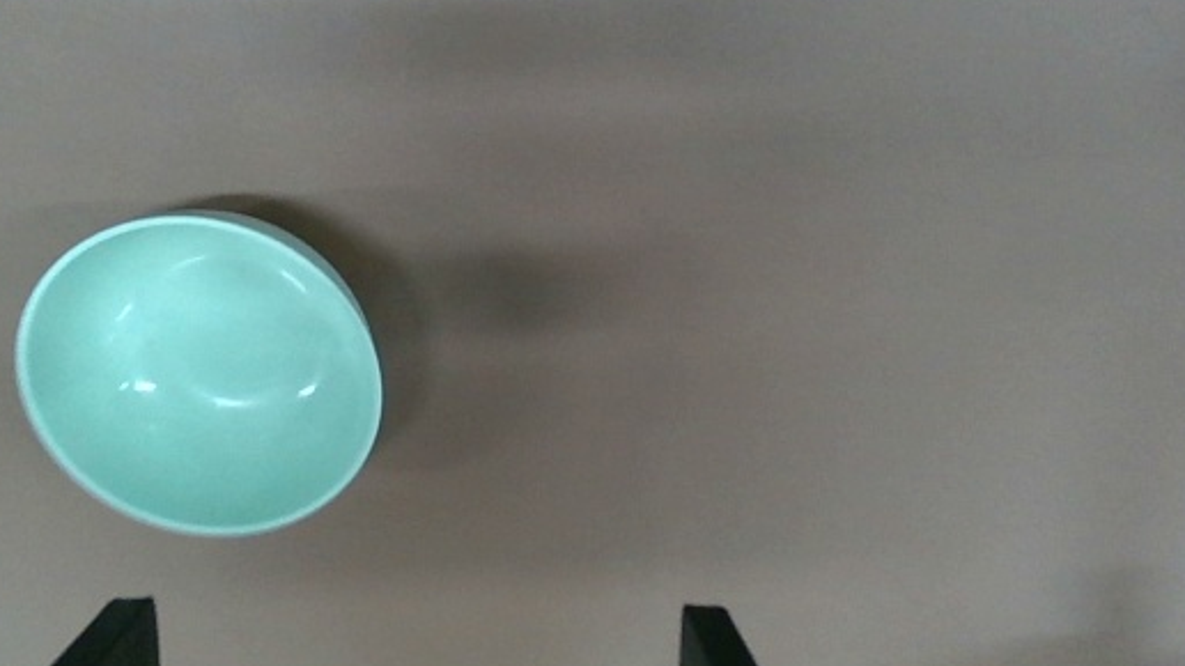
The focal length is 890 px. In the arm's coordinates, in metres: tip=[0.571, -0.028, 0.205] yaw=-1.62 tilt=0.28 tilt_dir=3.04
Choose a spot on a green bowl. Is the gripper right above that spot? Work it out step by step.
Green bowl: pixel (200, 382)
Where the gripper would land: (460, 242)
Error right in the image ≈ -0.112 m
Error up in the image ≈ -0.061 m
Image right, in the arm's axes = (cos(yaw), sin(yaw)) = (cos(-1.62), sin(-1.62)) = (-0.049, -0.999)
Image up, in the arm's axes = (-sin(yaw), cos(yaw)) = (0.999, -0.049)
Move = error right × image right + error up × image up = -0.112 × (-0.049, -0.999) + (-0.061) × (0.999, -0.049) = (-0.055, 0.115) m
Goal = tip + move = (0.571, -0.028) + (-0.055, 0.115) = (0.516, 0.087) m
Distance to move = √((-0.055)² + 0.115²) = 0.127 m
Lined up (within 0.02 m)? 0.127 ≥ 0.02, so no
